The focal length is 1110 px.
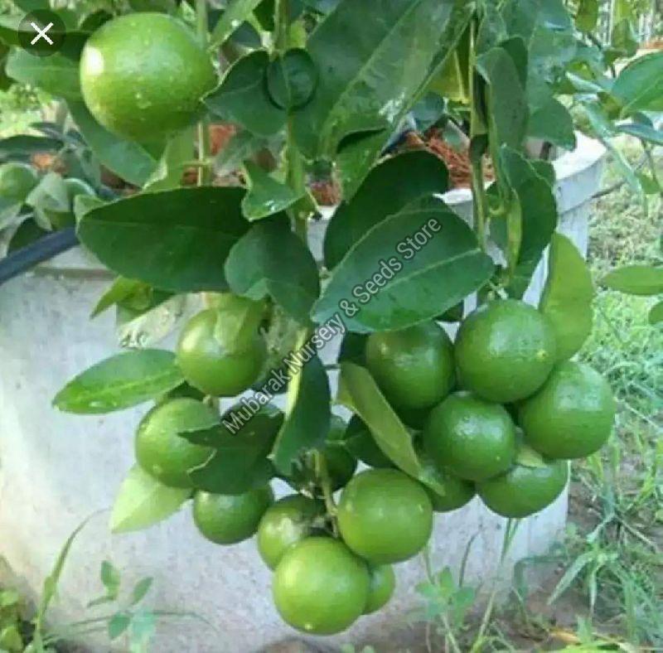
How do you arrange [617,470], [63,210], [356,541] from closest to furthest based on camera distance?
1. [356,541]
2. [63,210]
3. [617,470]

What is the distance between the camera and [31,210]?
117 centimetres

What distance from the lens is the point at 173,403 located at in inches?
21.5

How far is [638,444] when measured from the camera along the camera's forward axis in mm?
1963

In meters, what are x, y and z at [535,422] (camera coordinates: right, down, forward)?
(0.10, 0.04, 0.52)

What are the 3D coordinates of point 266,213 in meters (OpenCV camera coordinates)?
(-0.02, -0.04, 0.42)

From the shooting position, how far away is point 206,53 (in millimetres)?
453

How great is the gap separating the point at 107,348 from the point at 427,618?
533 mm

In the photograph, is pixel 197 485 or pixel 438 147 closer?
pixel 197 485

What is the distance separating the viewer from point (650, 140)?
2.76ft

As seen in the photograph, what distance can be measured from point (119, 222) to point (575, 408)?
222mm

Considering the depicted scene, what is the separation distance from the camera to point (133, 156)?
0.63 metres

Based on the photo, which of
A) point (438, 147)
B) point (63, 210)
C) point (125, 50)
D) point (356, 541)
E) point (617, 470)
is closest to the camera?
point (125, 50)

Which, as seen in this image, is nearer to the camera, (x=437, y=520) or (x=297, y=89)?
(x=297, y=89)

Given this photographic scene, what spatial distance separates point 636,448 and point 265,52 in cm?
172

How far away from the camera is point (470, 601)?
1305mm

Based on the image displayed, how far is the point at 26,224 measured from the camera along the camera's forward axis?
1.17m

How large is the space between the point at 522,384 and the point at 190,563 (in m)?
1.00

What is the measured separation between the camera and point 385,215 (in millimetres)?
500

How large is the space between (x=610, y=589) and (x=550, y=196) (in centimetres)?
128

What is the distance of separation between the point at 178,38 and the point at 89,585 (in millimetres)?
1148

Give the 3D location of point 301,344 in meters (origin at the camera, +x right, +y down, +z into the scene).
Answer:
(-0.01, 0.01, 0.46)

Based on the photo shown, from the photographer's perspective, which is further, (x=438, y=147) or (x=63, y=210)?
(x=438, y=147)
